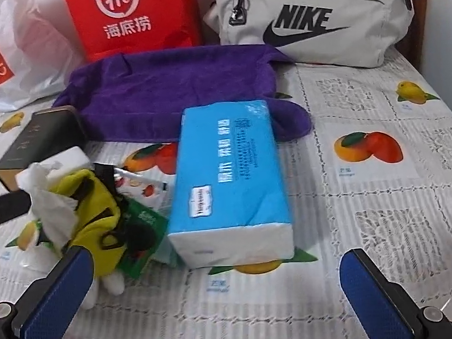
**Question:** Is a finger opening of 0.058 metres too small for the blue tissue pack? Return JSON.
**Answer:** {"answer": true}

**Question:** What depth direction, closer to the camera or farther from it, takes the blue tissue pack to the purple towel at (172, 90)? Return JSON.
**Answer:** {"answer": "farther"}

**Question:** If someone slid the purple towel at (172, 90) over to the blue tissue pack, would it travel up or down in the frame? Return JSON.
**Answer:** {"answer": "down"}

